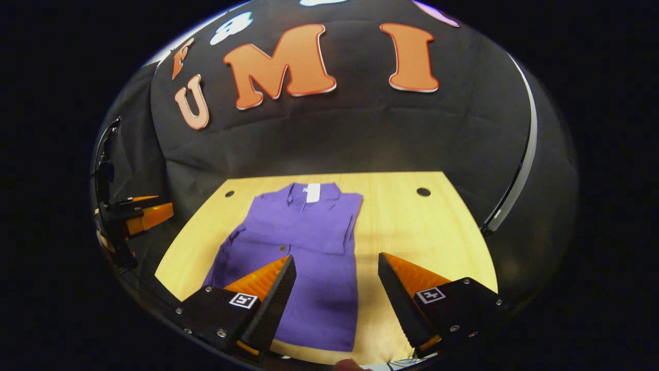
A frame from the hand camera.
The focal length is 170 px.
What distance is the surface at (225, 183) from the camera at? [mm]
773 mm
What distance is the surface at (400, 166) from the camera at? [mm]
614 mm
What distance is the surface at (392, 294) from the camera at? [mm]
91 mm
What distance is the surface at (208, 185) from the camera at? [mm]
805 mm
